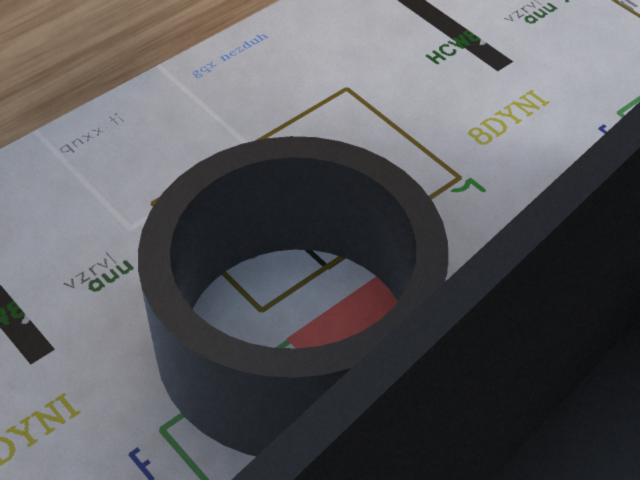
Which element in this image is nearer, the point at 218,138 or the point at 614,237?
the point at 614,237

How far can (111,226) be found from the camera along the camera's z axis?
1.379 feet

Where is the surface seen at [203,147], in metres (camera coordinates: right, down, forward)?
(-0.046, -0.036, 0.446)

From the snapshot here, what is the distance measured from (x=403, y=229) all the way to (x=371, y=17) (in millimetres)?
159

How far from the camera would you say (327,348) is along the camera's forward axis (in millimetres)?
327

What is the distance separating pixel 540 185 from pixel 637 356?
83 mm

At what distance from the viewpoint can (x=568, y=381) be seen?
0.358m

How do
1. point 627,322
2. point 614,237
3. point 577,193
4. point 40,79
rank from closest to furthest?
point 577,193
point 614,237
point 627,322
point 40,79

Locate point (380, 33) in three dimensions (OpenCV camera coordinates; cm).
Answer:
(2.6, -8.9, 48.9)

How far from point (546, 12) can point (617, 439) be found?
0.701ft

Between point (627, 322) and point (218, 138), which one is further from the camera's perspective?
point (218, 138)

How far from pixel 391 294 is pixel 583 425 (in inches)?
3.16

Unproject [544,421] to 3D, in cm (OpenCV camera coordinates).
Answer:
(7.1, 5.8, 36.3)

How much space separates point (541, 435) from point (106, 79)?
0.741 feet

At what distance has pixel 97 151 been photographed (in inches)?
17.52

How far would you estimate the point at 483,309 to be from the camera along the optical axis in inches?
9.99

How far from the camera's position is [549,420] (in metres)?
0.364

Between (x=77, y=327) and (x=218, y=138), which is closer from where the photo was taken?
(x=77, y=327)

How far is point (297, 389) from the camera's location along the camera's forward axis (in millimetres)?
326

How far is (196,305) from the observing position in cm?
39.7

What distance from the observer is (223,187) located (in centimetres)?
37.5

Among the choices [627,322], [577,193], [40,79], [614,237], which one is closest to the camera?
[577,193]

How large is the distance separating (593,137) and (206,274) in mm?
165
